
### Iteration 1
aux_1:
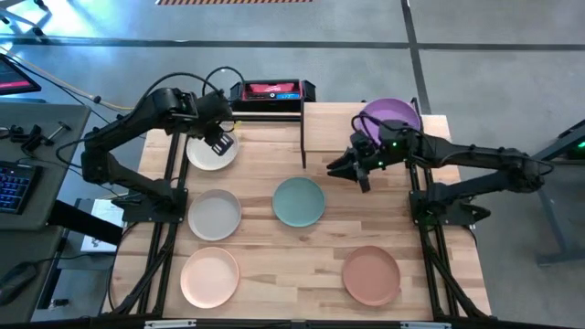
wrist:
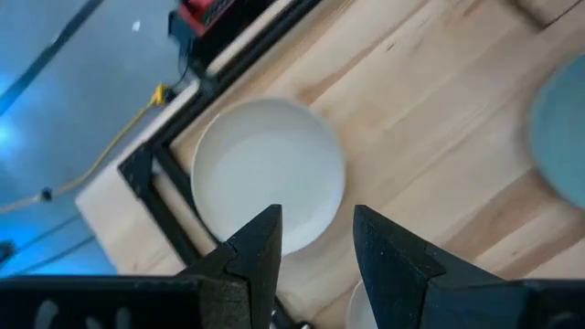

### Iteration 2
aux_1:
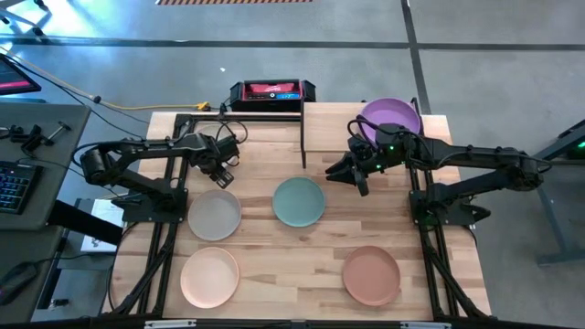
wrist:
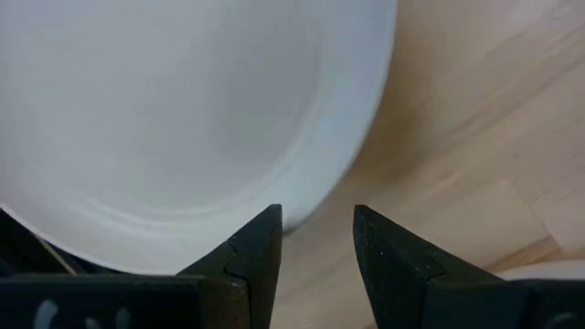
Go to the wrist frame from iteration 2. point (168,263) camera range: 13.6 cm
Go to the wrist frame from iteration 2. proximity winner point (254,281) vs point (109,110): point (254,281)
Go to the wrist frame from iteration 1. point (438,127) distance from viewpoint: 35.1 cm
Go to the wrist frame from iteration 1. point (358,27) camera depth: 37.5 cm
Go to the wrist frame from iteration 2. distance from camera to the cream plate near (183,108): 13.5 cm
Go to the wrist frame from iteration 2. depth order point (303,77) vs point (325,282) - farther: point (325,282)
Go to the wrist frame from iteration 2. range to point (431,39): 10.9 cm
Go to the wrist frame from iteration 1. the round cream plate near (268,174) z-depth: 39.7 cm
